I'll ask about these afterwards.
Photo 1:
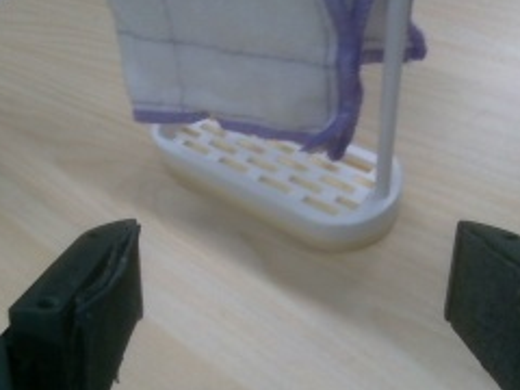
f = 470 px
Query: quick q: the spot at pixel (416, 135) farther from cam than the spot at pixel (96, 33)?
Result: no
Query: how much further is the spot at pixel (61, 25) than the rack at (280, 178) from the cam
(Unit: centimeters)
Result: Looks like 18.7 centimetres.
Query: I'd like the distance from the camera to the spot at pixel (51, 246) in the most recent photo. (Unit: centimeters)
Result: Depth: 29.1 centimetres.
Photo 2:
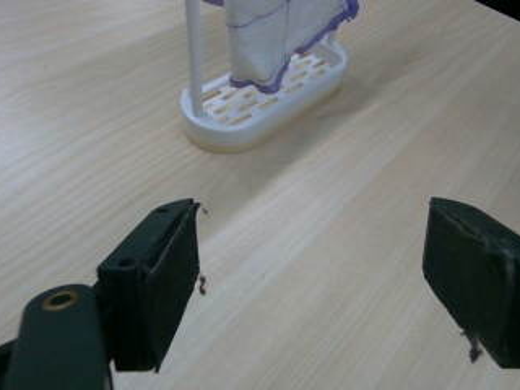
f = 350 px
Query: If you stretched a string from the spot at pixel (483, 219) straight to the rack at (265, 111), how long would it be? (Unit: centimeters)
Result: About 20.7 centimetres, straight-line.
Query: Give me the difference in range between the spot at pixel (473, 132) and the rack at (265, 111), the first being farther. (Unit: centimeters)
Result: Estimated 4.5 centimetres.
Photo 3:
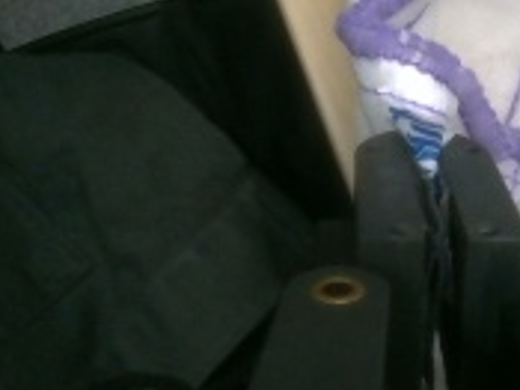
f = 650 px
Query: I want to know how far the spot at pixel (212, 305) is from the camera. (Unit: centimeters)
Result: That's 23.6 centimetres.
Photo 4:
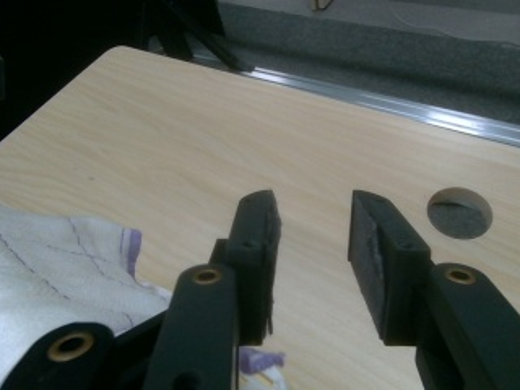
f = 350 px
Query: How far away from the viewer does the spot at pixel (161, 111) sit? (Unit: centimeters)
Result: 44.7 centimetres or so.
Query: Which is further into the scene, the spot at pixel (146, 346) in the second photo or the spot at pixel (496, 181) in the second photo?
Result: The spot at pixel (496, 181) in the second photo sits farther back.
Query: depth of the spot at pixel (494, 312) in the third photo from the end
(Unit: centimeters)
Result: Somewhere near 6.6 centimetres.
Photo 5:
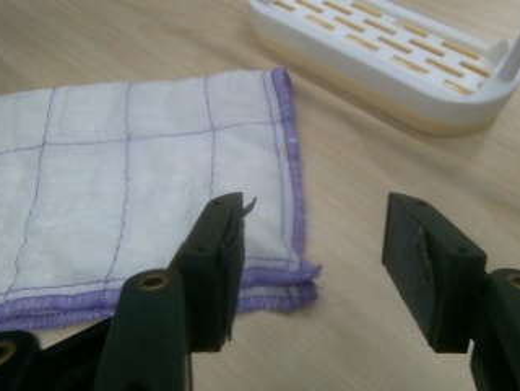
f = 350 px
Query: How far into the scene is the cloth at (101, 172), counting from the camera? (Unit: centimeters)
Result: Looks like 19.4 centimetres.
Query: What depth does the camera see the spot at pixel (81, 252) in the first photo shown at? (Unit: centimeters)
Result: Its depth is about 8.2 centimetres.
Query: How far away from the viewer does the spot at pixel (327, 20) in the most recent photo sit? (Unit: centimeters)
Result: 21.7 centimetres.
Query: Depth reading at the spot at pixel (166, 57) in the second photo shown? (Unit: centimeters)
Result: The depth is 33.4 centimetres.
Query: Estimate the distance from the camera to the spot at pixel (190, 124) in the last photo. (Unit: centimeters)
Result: Approximately 20.3 centimetres.
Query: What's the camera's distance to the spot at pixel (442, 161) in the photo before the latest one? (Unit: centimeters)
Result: Estimated at 31.2 centimetres.
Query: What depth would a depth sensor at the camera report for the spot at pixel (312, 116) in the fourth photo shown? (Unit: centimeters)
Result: The spot at pixel (312, 116) in the fourth photo shown sits about 38.2 centimetres away.
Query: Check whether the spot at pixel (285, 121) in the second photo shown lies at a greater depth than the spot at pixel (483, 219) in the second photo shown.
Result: yes
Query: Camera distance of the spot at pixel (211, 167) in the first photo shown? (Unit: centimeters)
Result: Its depth is about 28.1 centimetres.
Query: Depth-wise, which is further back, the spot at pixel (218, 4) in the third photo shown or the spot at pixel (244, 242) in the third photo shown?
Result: The spot at pixel (218, 4) in the third photo shown.
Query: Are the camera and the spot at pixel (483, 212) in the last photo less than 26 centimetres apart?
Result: yes
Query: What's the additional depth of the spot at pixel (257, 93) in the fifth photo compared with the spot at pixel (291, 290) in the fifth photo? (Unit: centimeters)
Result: That's about 6.1 centimetres.
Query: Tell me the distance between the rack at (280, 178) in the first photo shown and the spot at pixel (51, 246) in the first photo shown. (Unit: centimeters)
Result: Looks like 14.9 centimetres.
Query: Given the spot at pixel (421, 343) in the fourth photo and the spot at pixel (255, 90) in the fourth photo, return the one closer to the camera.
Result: The spot at pixel (421, 343) in the fourth photo is closest.
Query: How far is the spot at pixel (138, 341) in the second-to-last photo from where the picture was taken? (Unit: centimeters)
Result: The spot at pixel (138, 341) in the second-to-last photo sits about 6.3 centimetres away.
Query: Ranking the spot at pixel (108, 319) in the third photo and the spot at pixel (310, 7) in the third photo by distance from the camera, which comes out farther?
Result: Looks like the spot at pixel (108, 319) in the third photo.
